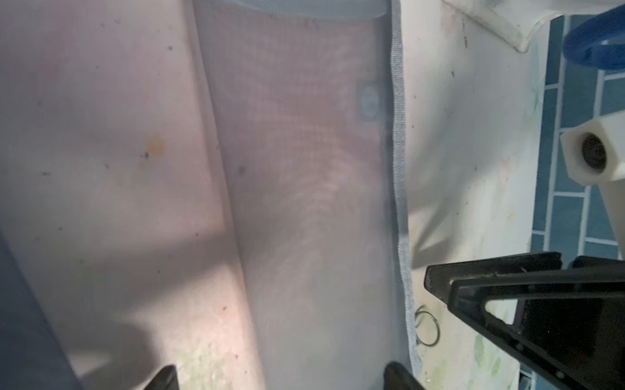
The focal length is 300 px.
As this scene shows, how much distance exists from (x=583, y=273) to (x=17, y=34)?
0.232 m

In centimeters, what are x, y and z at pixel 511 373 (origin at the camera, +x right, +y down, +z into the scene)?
(30.0, 25.4, 48.1)

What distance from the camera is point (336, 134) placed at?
151 mm

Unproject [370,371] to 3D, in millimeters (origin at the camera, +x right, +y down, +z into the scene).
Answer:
(37, 107, 196)

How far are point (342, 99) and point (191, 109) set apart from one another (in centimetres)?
7.9

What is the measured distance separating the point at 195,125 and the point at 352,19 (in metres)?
0.099

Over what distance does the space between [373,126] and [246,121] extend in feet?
0.276

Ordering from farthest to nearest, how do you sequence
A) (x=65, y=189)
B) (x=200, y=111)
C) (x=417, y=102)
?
(x=417, y=102) → (x=200, y=111) → (x=65, y=189)

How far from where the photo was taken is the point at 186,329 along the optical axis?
10.4cm

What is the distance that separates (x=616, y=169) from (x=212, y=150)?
173 mm

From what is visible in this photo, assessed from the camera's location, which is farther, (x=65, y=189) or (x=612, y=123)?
(x=612, y=123)

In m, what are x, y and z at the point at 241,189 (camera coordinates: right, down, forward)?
(-0.029, -0.002, 0.115)

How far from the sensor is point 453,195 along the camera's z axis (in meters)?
0.262

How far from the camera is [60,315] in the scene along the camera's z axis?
0.077 metres

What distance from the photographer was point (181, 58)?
95 mm

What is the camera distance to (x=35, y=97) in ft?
0.230

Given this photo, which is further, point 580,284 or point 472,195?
point 472,195

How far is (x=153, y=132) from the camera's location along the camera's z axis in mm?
91

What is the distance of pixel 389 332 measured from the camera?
208 mm

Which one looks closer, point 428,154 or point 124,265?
point 124,265

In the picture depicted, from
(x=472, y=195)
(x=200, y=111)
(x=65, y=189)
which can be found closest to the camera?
(x=65, y=189)

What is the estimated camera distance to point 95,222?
81 millimetres

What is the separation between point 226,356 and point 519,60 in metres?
0.400
